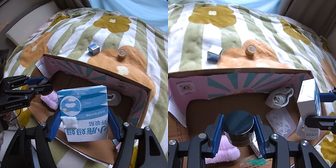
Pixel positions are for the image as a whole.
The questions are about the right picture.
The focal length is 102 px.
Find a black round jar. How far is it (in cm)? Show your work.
Position in the image: (237, 128)
Endpoints: (222, 128), (253, 128)
Size in pixels = 253 - 222 = 31 px
True size ~ 3.2 cm
Distance = focal length * true size / size in pixels = 102 * 3.2 / 31 = 10.5 cm
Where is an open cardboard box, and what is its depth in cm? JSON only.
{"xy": [238, 72], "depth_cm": 16.5}
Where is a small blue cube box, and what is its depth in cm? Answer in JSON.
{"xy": [214, 53], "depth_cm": 29.0}
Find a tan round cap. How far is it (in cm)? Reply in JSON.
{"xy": [250, 49], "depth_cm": 33.9}
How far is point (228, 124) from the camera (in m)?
0.107
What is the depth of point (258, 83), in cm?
21.5
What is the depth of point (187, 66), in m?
0.268
